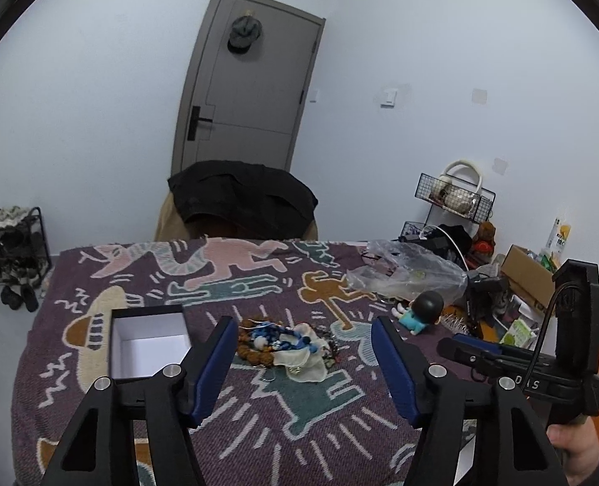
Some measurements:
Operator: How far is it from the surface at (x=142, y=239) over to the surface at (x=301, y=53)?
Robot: 180 centimetres.
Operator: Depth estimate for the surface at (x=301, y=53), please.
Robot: 153 centimetres.
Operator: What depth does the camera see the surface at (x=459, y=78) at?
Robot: 75 centimetres.
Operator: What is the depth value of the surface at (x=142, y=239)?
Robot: 162 centimetres.
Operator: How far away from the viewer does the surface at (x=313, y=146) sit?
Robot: 166 centimetres.
